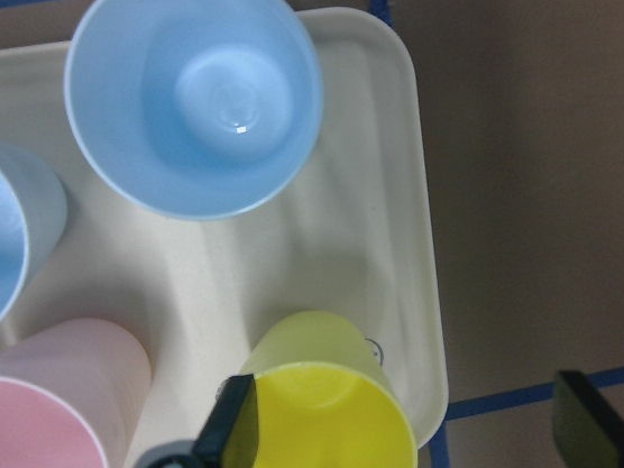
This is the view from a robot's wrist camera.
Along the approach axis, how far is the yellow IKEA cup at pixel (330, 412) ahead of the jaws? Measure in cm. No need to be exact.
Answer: About 9 cm.
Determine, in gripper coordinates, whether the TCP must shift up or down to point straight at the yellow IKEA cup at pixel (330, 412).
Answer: Down.
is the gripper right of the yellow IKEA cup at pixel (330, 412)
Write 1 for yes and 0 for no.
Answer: 1
